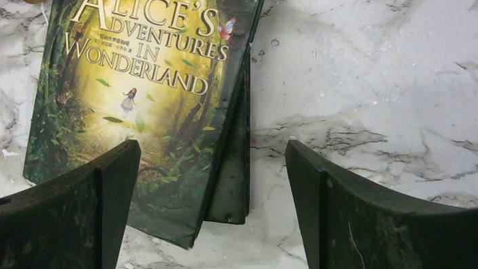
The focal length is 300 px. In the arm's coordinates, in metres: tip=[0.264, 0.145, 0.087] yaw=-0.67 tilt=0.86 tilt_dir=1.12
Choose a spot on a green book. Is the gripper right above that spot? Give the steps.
Green book: pixel (156, 7)
Spot straight below the gripper: (231, 133)
Error right in the picture ≈ -0.049 m
Error up in the picture ≈ 0.084 m
Picture right, in the arm's axes = (cos(yaw), sin(yaw)) = (cos(-0.67), sin(-0.67)) = (0.784, -0.621)
Picture up, in the arm's axes = (-sin(yaw), cos(yaw)) = (0.621, 0.784)
Move = error right · picture right + error up · picture up = -0.049 · (0.784, -0.621) + 0.084 · (0.621, 0.784) = (0.014, 0.096) m
New position = tip + move = (0.264, 0.145) + (0.014, 0.096) = (0.278, 0.241) m
Length of the move = √(0.014² + 0.096²) = 0.097 m
Lined up (within 0.02 m)? 0.097 ≥ 0.02, so no
